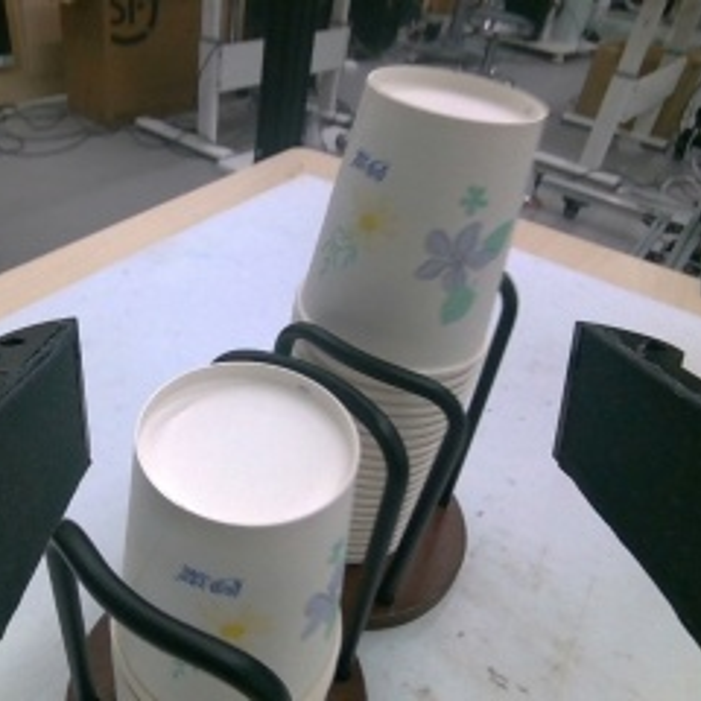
For the paper cup @ [246, 430] to have a larger x coordinate than the flowered cup @ [430, 182], which way must the x-axis increase across the image: left or right?
A. left
B. right
Answer:
A
If the flowered cup @ [430, 182] were knocked directly away from the paper cup @ [246, 430], would it slide toward the left or right edge of the picture?
A. left
B. right
Answer:
B
If a banner gradually covered the image from the top down, which of the paper cup @ [246, 430] or the flowered cup @ [430, 182] would be hidden first?
A. the paper cup
B. the flowered cup
Answer:
B
Suppose you tipped the photo onto its side so its top edge faced right. Which of the flowered cup @ [430, 182] or the paper cup @ [246, 430] would sit nearer the right edge?
A. the paper cup
B. the flowered cup
Answer:
B
